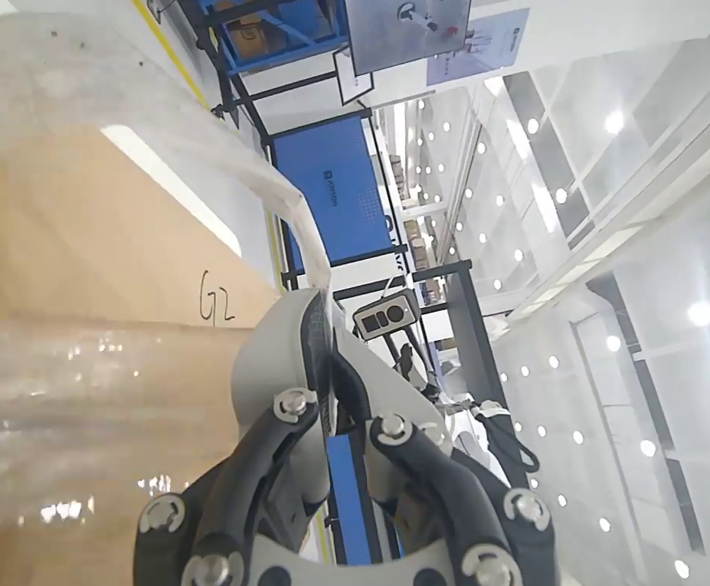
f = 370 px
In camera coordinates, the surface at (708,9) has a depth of 3.20 m.
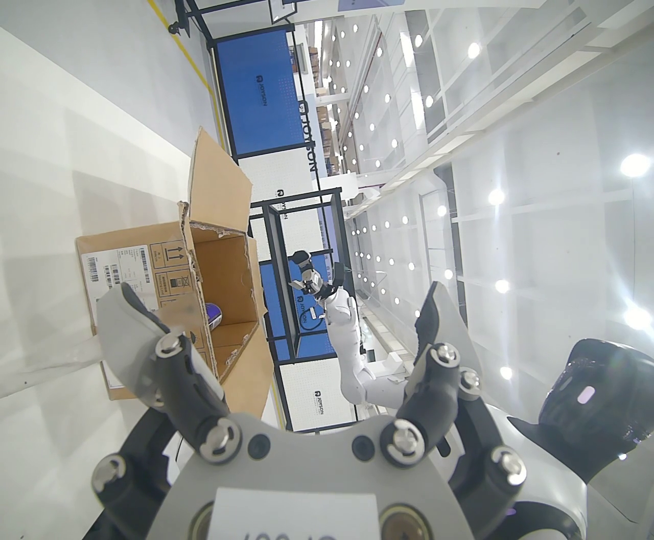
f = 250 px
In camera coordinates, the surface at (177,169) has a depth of 0.62 m.
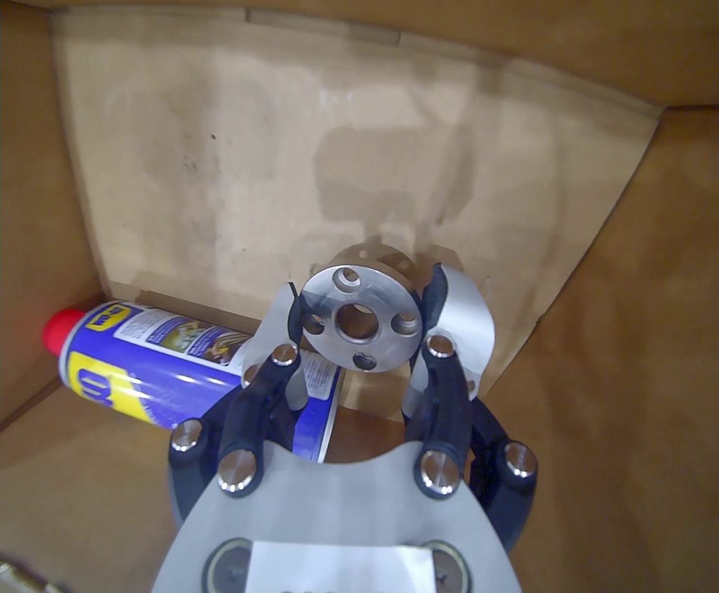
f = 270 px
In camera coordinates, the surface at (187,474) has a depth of 0.07 m.
